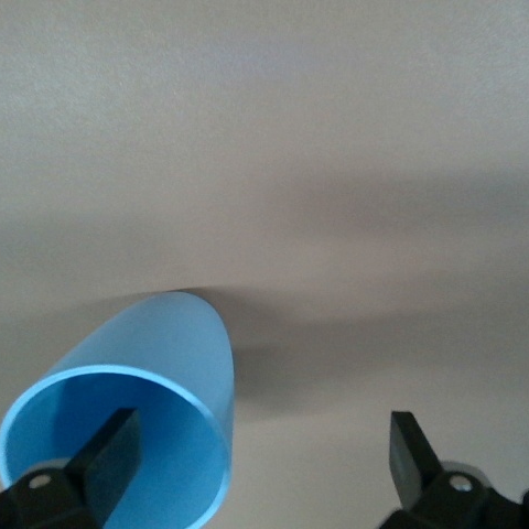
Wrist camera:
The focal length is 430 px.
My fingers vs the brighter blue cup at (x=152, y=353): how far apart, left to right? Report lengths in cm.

Left by 4.2 cm.

